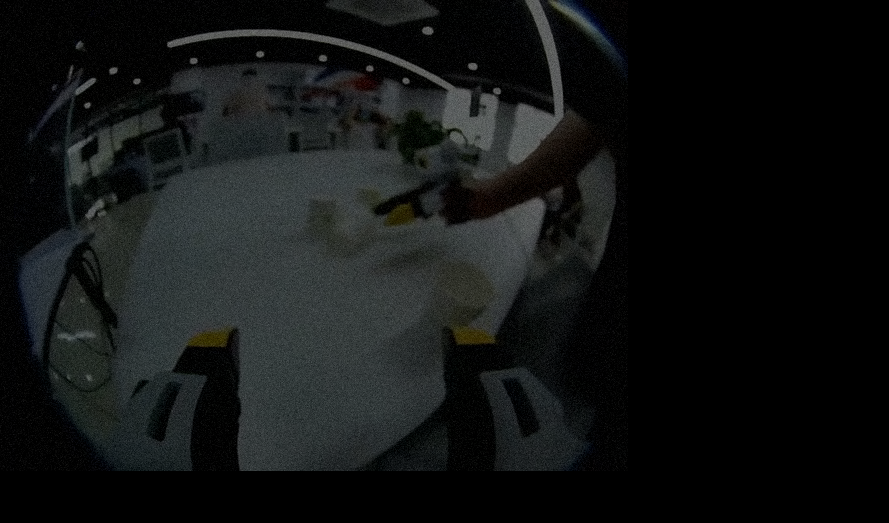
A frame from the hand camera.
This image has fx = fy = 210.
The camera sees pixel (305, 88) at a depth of 4097 millimeters.
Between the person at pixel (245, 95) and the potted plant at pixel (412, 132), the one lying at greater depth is the person.
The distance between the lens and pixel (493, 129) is 3396 millimeters.
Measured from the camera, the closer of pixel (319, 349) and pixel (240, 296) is pixel (319, 349).
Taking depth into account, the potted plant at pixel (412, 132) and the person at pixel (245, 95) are 2093 millimeters apart.
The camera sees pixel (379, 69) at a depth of 4403 millimeters.
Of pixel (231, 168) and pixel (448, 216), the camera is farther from pixel (231, 168).
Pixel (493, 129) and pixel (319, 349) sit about 5683 millimeters from each other.
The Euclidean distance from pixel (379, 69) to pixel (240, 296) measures 6644 millimeters.
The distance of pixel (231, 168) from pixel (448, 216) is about 914 millimeters.
